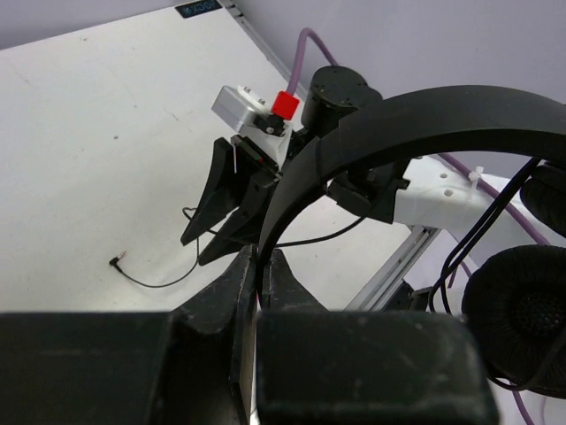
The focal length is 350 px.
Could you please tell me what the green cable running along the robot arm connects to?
The cable along the arm is actually purple rather than green, and it runs to the area near the red part on the arm.
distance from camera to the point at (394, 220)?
Approximately 14.8 inches
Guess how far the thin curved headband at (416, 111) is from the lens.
Approximately 3.5 inches
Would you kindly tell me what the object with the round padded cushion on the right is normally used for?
It is normally used for listening to audio privately.
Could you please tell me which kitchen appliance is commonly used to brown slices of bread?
A toaster
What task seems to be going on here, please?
Robot arms handling a pair of headphones
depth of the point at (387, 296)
Approximately 26.5 inches
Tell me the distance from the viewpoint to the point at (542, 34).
Approximately 19.6 inches
